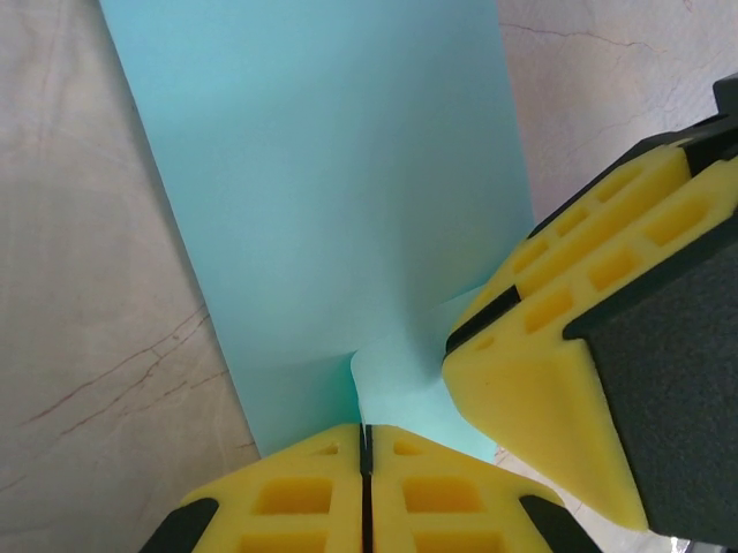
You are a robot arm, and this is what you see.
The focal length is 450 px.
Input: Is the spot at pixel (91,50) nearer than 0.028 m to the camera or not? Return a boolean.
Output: false
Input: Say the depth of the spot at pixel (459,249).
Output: 0.113 m
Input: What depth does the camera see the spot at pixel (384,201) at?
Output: 0.099 m
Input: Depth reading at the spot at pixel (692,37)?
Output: 0.193 m
